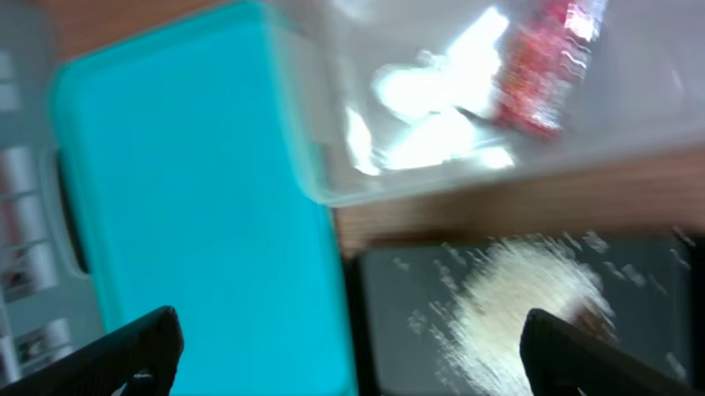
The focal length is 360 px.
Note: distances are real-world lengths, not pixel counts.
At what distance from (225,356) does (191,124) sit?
10.10 inches

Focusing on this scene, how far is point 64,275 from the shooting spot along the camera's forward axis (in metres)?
0.393

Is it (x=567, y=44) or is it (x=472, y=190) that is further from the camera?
(x=472, y=190)

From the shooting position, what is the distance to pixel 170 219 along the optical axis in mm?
393

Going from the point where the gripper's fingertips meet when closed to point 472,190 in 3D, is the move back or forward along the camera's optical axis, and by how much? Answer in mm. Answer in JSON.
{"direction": "forward", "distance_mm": 209}

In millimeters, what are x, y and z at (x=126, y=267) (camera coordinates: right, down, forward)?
(-264, 85, 420)

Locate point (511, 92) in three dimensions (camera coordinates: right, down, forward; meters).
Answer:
(0.120, -0.077, 0.263)

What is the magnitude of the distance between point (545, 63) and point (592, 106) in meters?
0.052

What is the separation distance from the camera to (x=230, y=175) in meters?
0.366

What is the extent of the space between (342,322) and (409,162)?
0.552ft

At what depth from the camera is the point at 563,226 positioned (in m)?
0.287

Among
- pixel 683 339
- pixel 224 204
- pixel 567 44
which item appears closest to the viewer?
pixel 567 44

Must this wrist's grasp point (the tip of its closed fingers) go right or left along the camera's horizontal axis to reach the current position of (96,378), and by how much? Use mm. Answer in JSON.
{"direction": "left", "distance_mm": 46}

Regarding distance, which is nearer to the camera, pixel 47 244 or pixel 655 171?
pixel 655 171

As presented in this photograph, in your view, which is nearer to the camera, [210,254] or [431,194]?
[431,194]

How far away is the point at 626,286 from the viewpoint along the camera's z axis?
0.910 feet

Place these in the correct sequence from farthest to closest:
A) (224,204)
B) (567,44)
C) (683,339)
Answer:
1. (224,204)
2. (683,339)
3. (567,44)

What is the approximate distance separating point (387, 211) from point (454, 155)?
7.7 cm

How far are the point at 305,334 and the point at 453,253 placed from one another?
0.172 m

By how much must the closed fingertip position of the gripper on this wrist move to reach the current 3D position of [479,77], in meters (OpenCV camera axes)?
(0.095, -0.122, 0.164)

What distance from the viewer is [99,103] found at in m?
0.402

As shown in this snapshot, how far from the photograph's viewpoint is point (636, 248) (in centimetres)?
27.2

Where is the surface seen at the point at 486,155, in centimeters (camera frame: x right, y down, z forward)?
(11.3, -3.4, 29.4)

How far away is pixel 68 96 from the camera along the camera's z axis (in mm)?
403

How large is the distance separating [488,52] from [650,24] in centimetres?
10.8

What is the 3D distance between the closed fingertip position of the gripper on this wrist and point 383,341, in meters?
0.269

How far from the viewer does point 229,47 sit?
0.348 metres
